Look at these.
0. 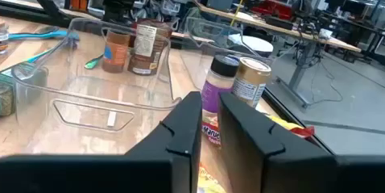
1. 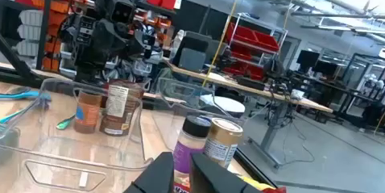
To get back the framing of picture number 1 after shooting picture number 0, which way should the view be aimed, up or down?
up
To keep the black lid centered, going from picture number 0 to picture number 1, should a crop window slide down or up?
down
